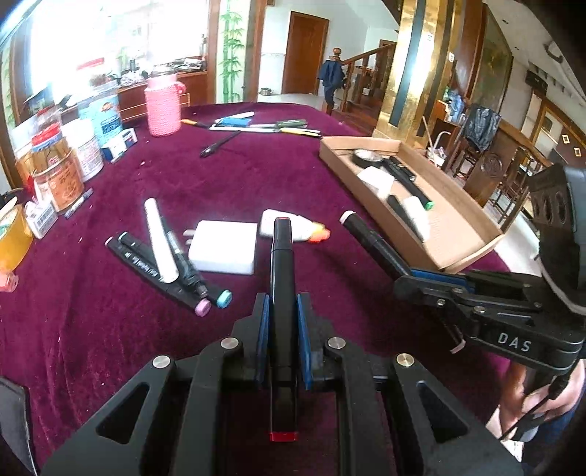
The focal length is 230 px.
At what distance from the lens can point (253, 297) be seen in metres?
0.19

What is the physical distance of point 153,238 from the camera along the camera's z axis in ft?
0.63

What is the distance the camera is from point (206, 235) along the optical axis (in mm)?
199

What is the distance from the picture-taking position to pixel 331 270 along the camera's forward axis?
0.22m

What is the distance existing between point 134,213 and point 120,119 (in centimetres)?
30.5

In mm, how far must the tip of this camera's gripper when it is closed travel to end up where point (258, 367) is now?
60

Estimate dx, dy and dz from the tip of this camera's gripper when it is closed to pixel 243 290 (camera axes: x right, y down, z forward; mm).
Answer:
(-33, 9, 66)

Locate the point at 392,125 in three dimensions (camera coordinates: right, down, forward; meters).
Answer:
(1.107, -1.147, 1.856)

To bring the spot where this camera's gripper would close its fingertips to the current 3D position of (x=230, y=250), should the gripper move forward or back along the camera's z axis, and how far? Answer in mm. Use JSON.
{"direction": "forward", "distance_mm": 61}

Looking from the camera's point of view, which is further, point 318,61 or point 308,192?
point 318,61

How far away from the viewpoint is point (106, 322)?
0.15 m

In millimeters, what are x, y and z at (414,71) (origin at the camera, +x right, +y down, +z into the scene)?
(1200, -1524, 1345)

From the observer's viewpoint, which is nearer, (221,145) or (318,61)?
(221,145)

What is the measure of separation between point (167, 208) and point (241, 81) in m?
1.30

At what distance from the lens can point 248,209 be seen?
0.27 meters

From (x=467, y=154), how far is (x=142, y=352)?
3.60m

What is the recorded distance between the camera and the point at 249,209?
274 mm

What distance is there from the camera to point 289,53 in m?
3.58

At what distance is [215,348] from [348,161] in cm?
39.7

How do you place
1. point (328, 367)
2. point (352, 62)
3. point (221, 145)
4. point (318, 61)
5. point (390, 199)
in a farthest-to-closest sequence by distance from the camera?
point (318, 61) → point (352, 62) → point (221, 145) → point (390, 199) → point (328, 367)

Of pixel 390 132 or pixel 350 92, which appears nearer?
pixel 390 132

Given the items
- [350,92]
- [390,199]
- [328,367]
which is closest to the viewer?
[328,367]

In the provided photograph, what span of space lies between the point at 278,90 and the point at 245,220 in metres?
5.05

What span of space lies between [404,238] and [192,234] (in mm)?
228

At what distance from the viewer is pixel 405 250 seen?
0.765 feet

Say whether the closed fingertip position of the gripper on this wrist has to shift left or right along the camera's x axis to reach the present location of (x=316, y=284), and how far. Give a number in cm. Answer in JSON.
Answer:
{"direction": "right", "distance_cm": 3.3}

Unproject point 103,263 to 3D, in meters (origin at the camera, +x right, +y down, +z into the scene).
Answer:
(-0.196, 0.025, 0.191)
